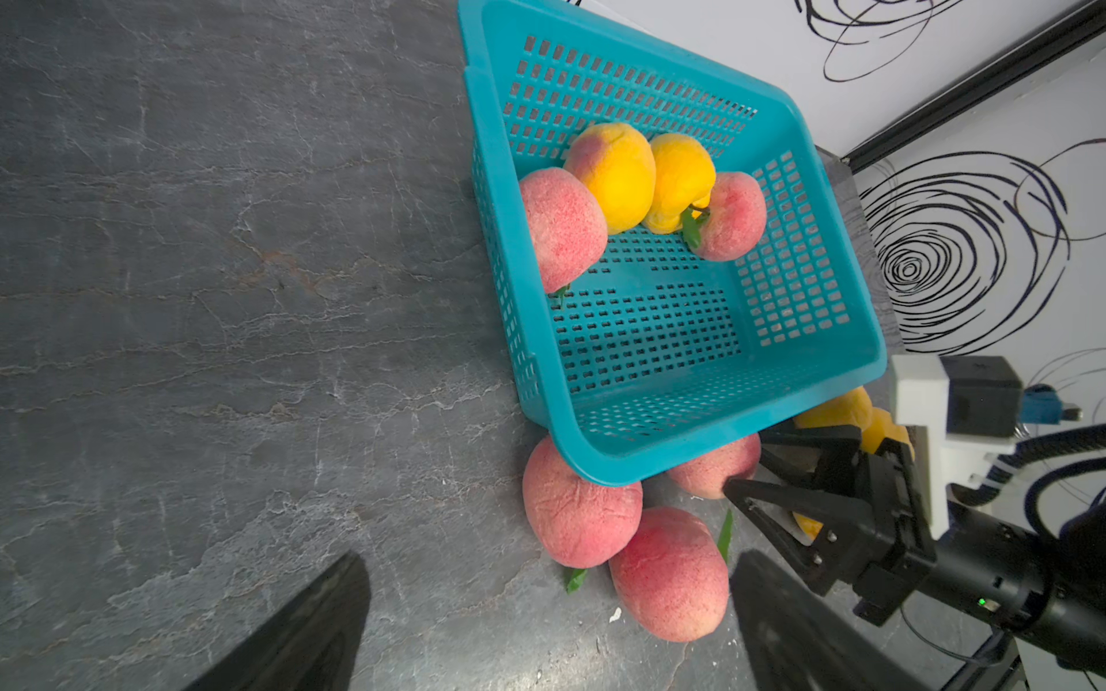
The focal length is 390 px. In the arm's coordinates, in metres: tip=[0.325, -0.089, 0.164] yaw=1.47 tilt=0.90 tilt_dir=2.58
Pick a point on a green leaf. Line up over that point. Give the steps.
Green leaf: at (570, 581)
Where the gripper would land: (417, 519)
Gap right in the image: about 0.103 m
Gap up in the image: about -0.041 m
Image right, in the arm's axes = (cos(yaw), sin(yaw)) = (cos(1.47), sin(1.47)) = (0.101, 0.995)
Image up, in the arm's axes = (-sin(yaw), cos(yaw)) = (-0.995, 0.101)
Move = gap right * image right + gap up * image up = 0.103 * (0.101, 0.995) + (-0.041) * (-0.995, 0.101) = (0.051, 0.098) m
New position = tip + move = (0.325, -0.089) + (0.051, 0.098) = (0.376, 0.009) m
Distance to move = sqrt(0.051^2 + 0.098^2) = 0.110 m
Lined up before the move (within 0.02 m)? 0.110 >= 0.02, so no
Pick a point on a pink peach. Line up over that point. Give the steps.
Pink peach: at (585, 516)
Where the gripper would land: (417, 519)
Gap right in the image: about 0.077 m
Gap up in the image: about 0.002 m
Image right, in the arm's axes = (cos(yaw), sin(yaw)) = (cos(1.47), sin(1.47)) = (0.101, 0.995)
Image up, in the arm's axes = (-sin(yaw), cos(yaw)) = (-0.995, 0.101)
Move = gap right * image right + gap up * image up = 0.077 * (0.101, 0.995) + 0.002 * (-0.995, 0.101) = (0.006, 0.077) m
New position = tip + move = (0.325, -0.089) + (0.006, 0.077) = (0.331, -0.012) m
Distance to move = sqrt(0.006^2 + 0.077^2) = 0.077 m
Lined up before the move (within 0.02 m)? 0.077 >= 0.02, so no
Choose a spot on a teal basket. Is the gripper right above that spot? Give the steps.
Teal basket: at (681, 351)
Where the gripper would land: (417, 519)
Gap right in the image: about 0.228 m
Gap up in the image: about 0.128 m
Image right, in the arm's axes = (cos(yaw), sin(yaw)) = (cos(1.47), sin(1.47)) = (0.101, 0.995)
Image up, in the arm's axes = (-sin(yaw), cos(yaw)) = (-0.995, 0.101)
Move = gap right * image right + gap up * image up = 0.228 * (0.101, 0.995) + 0.128 * (-0.995, 0.101) = (-0.104, 0.240) m
New position = tip + move = (0.325, -0.089) + (-0.104, 0.240) = (0.221, 0.151) m
Distance to move = sqrt((-0.104)^2 + 0.240^2) = 0.262 m
Lined up (within 0.02 m)? 0.262 >= 0.02, so no
